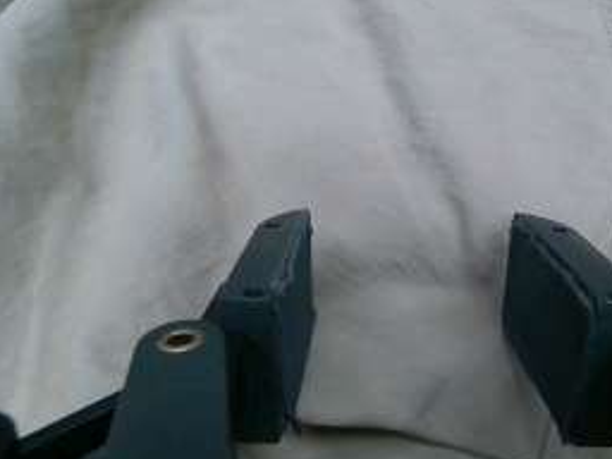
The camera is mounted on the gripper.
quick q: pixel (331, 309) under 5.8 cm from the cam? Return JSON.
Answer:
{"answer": false}
